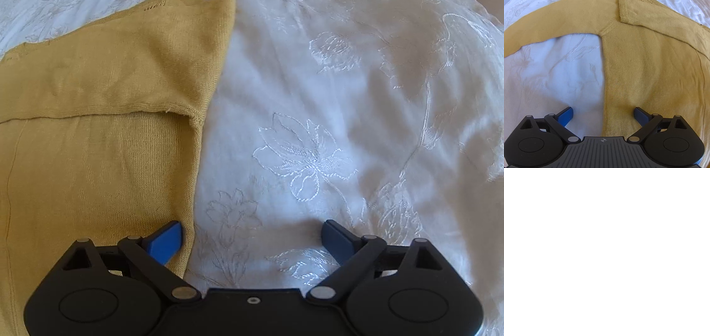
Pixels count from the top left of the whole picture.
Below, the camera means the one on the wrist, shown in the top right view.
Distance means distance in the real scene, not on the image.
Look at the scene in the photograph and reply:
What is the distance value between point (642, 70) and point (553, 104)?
14.0cm

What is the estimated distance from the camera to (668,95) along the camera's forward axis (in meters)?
0.14

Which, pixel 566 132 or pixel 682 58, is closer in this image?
pixel 566 132

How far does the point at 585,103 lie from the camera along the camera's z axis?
13.3cm

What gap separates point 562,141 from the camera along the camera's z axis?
0.06m

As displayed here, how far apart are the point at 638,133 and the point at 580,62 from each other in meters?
0.12

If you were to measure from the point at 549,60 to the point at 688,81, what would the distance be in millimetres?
241

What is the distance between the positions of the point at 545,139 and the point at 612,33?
170 millimetres

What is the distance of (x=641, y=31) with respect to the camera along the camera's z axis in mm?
162

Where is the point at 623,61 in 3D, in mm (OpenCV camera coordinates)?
(24, -34, 151)

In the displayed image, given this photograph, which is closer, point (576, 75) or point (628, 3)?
point (576, 75)

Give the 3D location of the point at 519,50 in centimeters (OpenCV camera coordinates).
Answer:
(-18.1, -7.1, 14.8)

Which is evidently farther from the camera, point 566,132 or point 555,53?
point 555,53

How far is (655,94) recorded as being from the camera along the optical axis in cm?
13.9

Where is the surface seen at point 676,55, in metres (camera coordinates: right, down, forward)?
(0.128, -0.053, 0.154)

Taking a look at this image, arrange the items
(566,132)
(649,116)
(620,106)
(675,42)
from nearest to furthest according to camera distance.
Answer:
(566,132)
(649,116)
(620,106)
(675,42)

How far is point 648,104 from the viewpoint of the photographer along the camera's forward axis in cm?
13.6

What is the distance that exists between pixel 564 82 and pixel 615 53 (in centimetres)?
8.5

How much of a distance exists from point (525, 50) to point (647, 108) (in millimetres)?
238

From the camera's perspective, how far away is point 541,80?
137 millimetres

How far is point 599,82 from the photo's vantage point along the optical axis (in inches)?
5.51

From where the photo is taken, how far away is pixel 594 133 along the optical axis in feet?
0.40

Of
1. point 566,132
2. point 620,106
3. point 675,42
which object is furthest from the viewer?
point 675,42
